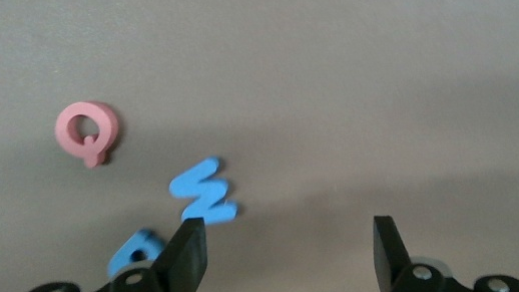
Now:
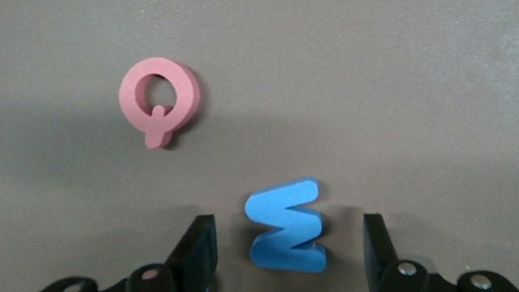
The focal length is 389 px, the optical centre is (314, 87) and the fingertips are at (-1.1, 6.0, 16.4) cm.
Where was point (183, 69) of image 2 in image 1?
[99, 107]
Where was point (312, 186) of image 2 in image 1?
[212, 162]
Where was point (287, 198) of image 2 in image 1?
[197, 175]
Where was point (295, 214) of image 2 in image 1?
[205, 185]
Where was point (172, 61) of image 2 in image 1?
[90, 103]
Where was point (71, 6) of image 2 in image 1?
[0, 80]
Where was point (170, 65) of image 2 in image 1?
[89, 106]
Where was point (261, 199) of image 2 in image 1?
[178, 180]
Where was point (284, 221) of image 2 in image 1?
[198, 191]
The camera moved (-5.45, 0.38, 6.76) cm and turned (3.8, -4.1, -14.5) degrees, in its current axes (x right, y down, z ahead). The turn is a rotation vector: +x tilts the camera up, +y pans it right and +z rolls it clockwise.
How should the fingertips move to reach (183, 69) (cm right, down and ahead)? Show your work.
Match in image 1: (99, 107)
Lens distortion: small
Without the rotation = (99, 107) rotated by (-3.8, 4.1, 14.5) degrees = (132, 82)
Shift in x = 132 − 183 = -51 px
Pixels from centre = 132 − 314 = -182 px
Depth = (focal length × move right − pixels from centre × move ahead) / shift = (389 × (-5.45) − (-182) × 6.76) / (-51) = (-2120.05 − (-1230.32)) / (-51) = -889.73 / (-51) = 17.4 cm
Right of the camera = (x − centre x) × depth / focal length = (183 − 314) × 17.4 / 389 = -5.9 cm
Down from the camera = (y − centre y) × depth / focal length = (69 − 87) × 17.4 / 389 = -0.8 cm
Offset = (right, down, depth) − fingertips = (-5.9, -0.8, 17.4) − (-1.1, 6.0, 16.4) = (-4.8, -6.8, 1.0) cm
Would the fingertips close on that exact spot? no
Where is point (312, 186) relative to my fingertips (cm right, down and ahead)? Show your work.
Match in image 1: (212, 162)
Lens distortion: small
Without the rotation = (212, 162) rotated by (-3.8, 4.1, 14.5) degrees = (221, 163)
Shift in x = 221 − 312 = -91 px
Pixels from centre = 221 − 314 = -93 px
Depth = (focal length × move right − pixels from centre × move ahead) / shift = (389 × (-5.45) − (-93) × 6.76) / (-91) = (-2120.05 − (-628.68)) / (-91) = -1491.37 / (-91) = 16.4 cm
Right of the camera = (x − centre x) × depth / focal length = (312 − 314) × 16.4 / 389 = -0.1 cm
Down from the camera = (y − centre y) × depth / focal length = (186 − 87) × 16.4 / 389 = 4.2 cm
Offset = (right, down, depth) − fingertips = (-0.1, 4.2, 16.4) − (-1.1, 6.0, 16.4) = (1.0, -1.8, 0.0) cm
Would the fingertips close on that exact spot? maybe
